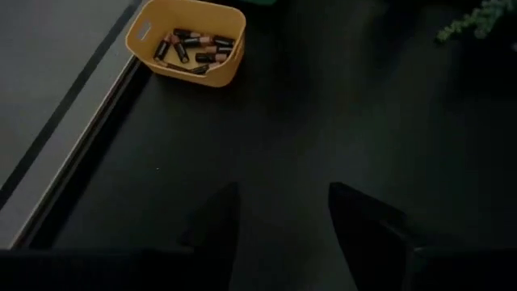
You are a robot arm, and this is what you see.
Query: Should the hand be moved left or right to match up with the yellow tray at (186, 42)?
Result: Left
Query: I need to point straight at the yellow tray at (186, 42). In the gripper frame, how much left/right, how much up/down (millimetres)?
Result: Left: 125 millimetres and up: 71 millimetres
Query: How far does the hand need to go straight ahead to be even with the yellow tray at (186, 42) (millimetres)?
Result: Approximately 334 millimetres
